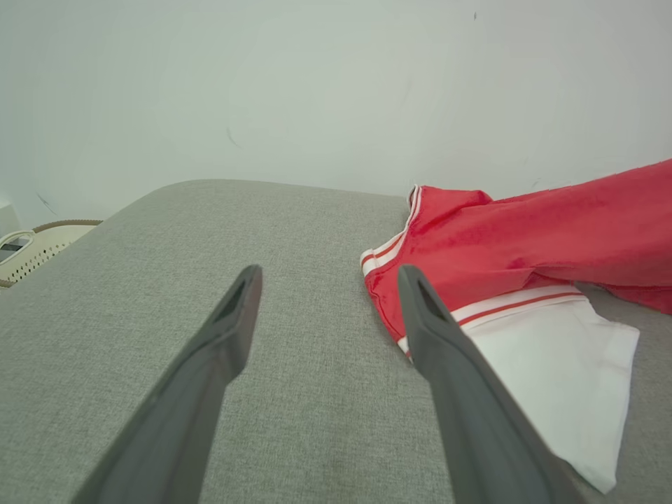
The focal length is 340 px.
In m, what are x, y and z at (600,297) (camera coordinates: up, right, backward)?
(-0.036, 0.210, -0.274)

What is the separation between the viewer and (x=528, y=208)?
0.276 meters

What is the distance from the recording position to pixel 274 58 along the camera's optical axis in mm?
535

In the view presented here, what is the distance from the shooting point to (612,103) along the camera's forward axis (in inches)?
20.87

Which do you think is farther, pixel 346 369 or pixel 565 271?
pixel 565 271

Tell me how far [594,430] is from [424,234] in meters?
0.184

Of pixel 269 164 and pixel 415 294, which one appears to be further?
pixel 269 164

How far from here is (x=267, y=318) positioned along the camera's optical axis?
233mm

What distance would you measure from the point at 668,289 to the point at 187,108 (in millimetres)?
670

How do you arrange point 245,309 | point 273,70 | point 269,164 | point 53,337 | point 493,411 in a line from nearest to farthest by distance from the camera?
point 493,411 < point 245,309 < point 53,337 < point 273,70 < point 269,164

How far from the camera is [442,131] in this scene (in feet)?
1.877

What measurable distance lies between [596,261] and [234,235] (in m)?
0.287

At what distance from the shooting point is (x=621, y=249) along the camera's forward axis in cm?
23.0

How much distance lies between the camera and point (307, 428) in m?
0.178

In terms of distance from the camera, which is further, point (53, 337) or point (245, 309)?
point (53, 337)

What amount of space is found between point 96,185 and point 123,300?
1.875ft

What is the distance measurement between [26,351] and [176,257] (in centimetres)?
11.8

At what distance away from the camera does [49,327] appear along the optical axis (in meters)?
0.223

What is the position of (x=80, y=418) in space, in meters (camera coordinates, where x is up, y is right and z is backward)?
(-0.089, -0.135, -0.174)

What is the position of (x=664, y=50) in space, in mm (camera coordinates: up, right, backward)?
(300, 489, -485)

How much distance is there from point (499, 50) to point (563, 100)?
0.133m

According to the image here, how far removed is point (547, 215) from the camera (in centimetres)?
27.0

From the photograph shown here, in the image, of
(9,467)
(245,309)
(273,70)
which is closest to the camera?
(245,309)
